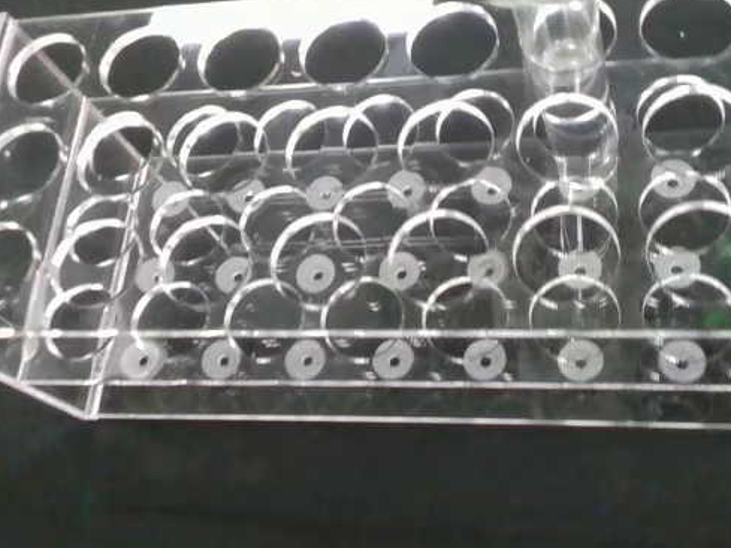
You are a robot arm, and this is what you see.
Operator: What's the 3D distance pixel (x=82, y=60) to pixel (x=664, y=448)?
a: 16.8 centimeters
b: 3.8 centimeters
c: 1.8 centimeters
d: 7.9 centimeters
Robot: a
Operator: When you look at this photo, can you tell me which of the two, pixel (x=153, y=53) or pixel (x=473, y=87), is positioned farther away from the camera that took it?
a: pixel (x=153, y=53)
b: pixel (x=473, y=87)
Robot: a
Operator: How much distance separates the camera from pixel (x=597, y=509)?
a: 35.2 centimeters
b: 21.6 centimeters
c: 57.3 centimeters
Robot: b
Operator: Distance of pixel (x=597, y=509) relative to pixel (x=14, y=360)?
a: 23.1 centimeters
b: 37.1 centimeters
c: 9.0 centimeters
d: 14.4 centimeters
Robot: d
Operator: the depth at pixel (x=14, y=360)?
a: 15.9 centimeters
b: 22.7 centimeters
Robot: b
Operator: Which has the lower depth value, pixel (x=664, y=448) or pixel (x=471, y=63)?
a: pixel (x=471, y=63)
b: pixel (x=664, y=448)
Robot: b
Operator: What depth would a depth sensor at the camera report for pixel (x=82, y=60)?
a: 36.1 centimeters
b: 22.3 centimeters
Robot: b
Operator: How far is pixel (x=473, y=87) from pixel (x=471, y=63)?
a: 6.6 centimeters
b: 11.9 centimeters
Robot: a
